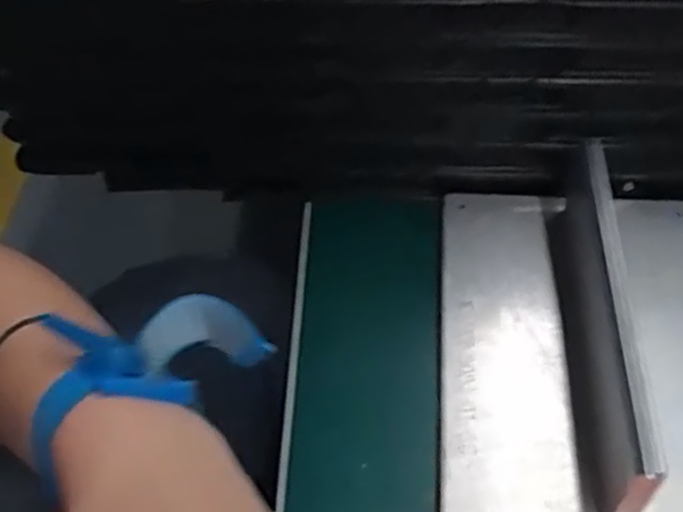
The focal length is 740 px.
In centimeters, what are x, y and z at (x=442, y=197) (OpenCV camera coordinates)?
(5.8, -3.3, 41.4)

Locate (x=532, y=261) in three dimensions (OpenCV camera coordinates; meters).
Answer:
(0.102, 0.003, 0.385)

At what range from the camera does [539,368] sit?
340mm

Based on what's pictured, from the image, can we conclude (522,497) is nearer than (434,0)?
Yes

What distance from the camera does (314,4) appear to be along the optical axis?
1.112ft

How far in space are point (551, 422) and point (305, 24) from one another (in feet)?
0.70

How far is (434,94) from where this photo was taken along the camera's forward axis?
37.0 cm

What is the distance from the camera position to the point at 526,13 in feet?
1.09

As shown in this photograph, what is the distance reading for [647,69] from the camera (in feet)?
1.15

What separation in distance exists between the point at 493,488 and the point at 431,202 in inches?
6.77

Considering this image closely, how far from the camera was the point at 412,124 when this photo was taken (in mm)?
386

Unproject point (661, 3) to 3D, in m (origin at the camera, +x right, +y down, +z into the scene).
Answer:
(0.146, -0.116, 0.326)

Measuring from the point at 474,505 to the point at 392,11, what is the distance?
221 mm

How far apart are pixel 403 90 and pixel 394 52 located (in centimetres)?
2.3

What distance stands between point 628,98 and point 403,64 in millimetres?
116

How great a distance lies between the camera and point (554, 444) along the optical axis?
0.31 meters

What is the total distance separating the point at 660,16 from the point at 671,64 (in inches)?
1.13

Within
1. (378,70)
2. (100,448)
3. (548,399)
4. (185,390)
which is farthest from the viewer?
(378,70)

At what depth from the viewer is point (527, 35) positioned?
341mm

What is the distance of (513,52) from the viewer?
0.35 m

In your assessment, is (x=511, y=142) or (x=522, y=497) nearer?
(x=522, y=497)

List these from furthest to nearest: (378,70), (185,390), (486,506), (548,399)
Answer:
(378,70), (548,399), (486,506), (185,390)

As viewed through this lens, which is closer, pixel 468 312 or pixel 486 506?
pixel 486 506
